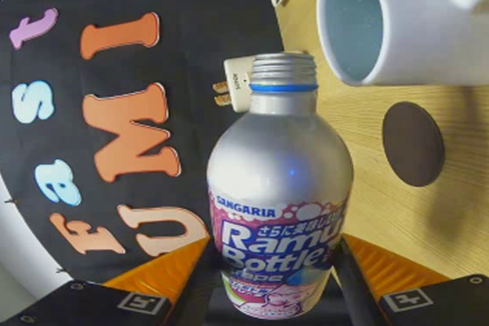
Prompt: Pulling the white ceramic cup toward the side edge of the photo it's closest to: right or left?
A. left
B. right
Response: B

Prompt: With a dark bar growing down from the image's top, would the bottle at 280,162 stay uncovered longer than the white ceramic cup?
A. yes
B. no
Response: A

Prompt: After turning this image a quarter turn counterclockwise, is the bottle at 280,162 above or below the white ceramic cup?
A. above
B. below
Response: B

